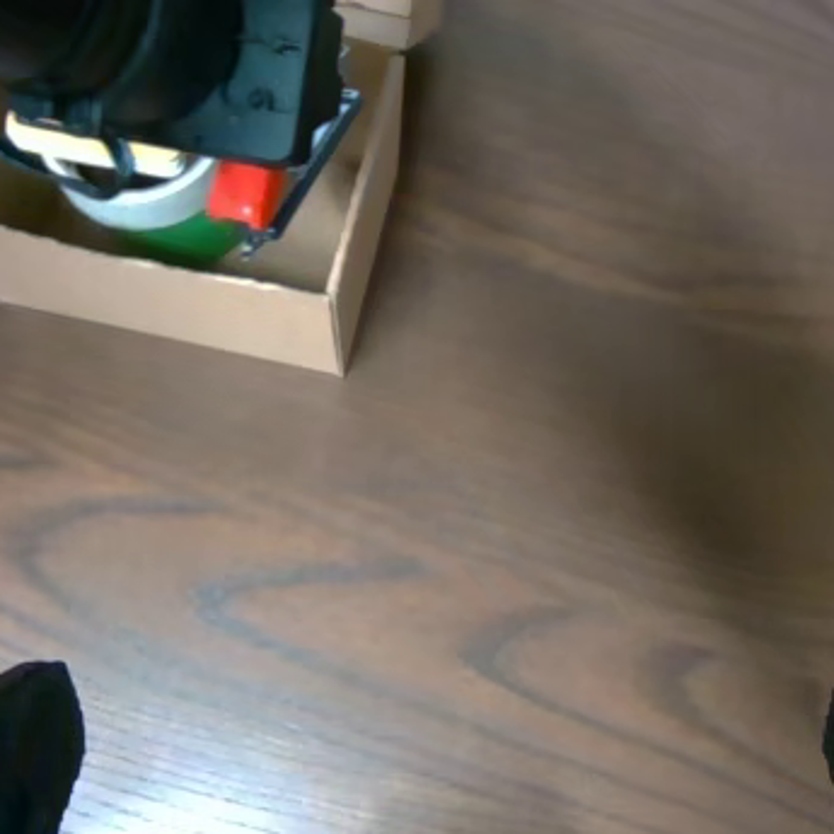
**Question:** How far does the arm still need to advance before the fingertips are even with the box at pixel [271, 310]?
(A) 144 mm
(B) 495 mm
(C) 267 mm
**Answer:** C

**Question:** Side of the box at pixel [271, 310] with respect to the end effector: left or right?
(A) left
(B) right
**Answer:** A

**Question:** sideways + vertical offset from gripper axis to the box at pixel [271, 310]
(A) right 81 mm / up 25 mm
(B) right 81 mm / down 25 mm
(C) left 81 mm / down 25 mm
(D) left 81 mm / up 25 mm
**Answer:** C

